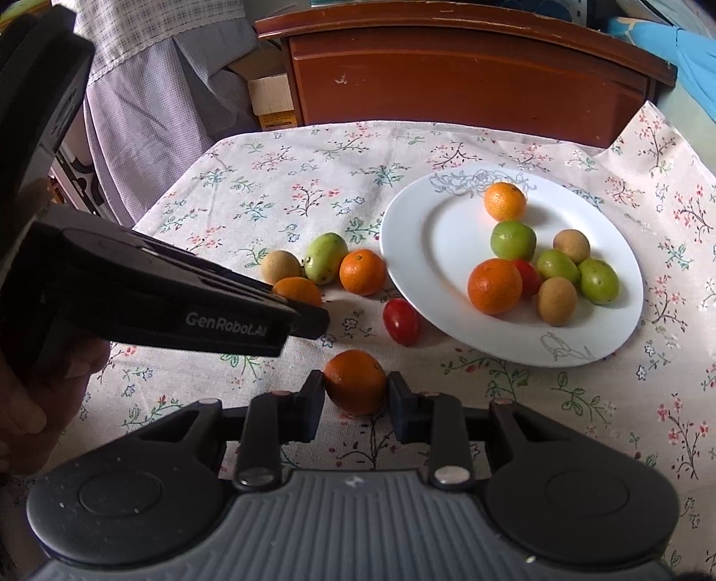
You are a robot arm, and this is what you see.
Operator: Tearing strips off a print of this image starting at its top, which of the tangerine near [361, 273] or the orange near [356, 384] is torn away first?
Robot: the tangerine
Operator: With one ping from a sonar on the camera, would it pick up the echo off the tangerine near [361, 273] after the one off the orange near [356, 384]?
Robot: yes
